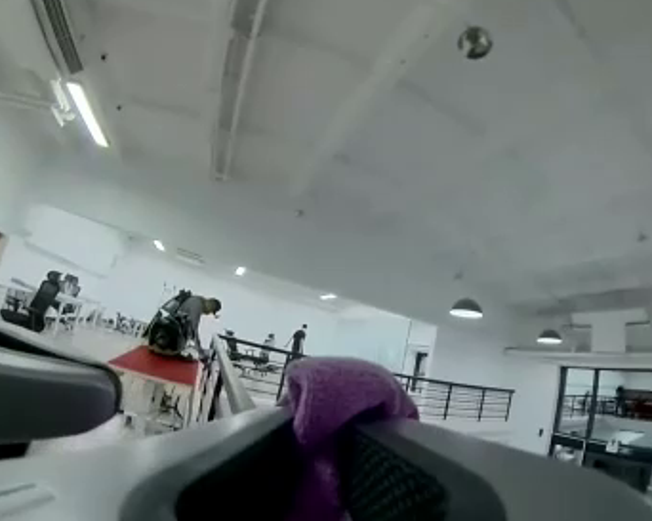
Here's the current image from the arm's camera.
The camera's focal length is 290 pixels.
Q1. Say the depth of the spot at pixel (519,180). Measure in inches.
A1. 118.3 inches from the camera.

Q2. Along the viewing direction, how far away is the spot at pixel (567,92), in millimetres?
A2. I'd say 1847 millimetres.

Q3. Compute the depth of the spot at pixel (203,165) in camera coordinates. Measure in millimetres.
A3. About 3971 millimetres.

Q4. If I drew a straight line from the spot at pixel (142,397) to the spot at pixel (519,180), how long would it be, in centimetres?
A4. Just about 428.9 centimetres.

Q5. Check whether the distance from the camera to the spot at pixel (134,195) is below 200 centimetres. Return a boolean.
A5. false

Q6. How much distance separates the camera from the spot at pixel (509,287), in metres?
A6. Depth: 5.479 metres.

